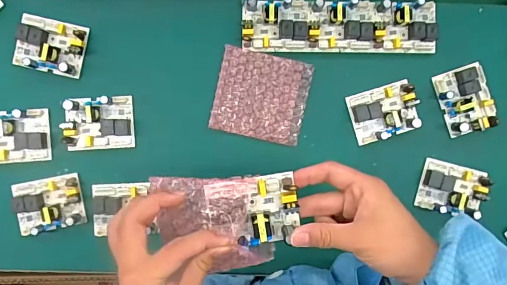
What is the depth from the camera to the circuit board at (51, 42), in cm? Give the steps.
Edge pixels: (15, 38), (84, 54)
Actual size parallel to the image plane: about 8.5 cm
Size in pixels = sqrt((84 - 15)^2 + (54 - 38)^2) = 71 px
Focal length: about 420 px
Distance from the camera = focal length * actual size / size in pixels = 420 * 8.5 / 71 = 50.3 cm
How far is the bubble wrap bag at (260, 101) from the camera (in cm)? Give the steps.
Edge pixels: (216, 86), (305, 106)
Actual size parallel to the image plane: about 11.3 cm
Size in pixels = sqrt((305 - 216)^2 + (106 - 86)^2) = 91 px
Distance from the camera = focal length * actual size / size in pixels = 420 * 11.3 / 91 = 52.2 cm
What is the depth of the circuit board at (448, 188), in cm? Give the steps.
Edge pixels: (419, 180), (488, 199)
Actual size parallel to the image plane: about 9.0 cm
Size in pixels = sqrt((488 - 419)^2 + (199 - 180)^2) = 72 px
Distance from the camera = focal length * actual size / size in pixels = 420 * 9.0 / 72 = 52.5 cm
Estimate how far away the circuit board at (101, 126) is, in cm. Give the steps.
Edge pixels: (59, 125), (134, 125)
Actual size parallel to the image plane: about 9.1 cm
Size in pixels = 134 - 59 = 75 px
Distance from the camera = focal length * actual size / size in pixels = 420 * 9.1 / 75 = 51.0 cm
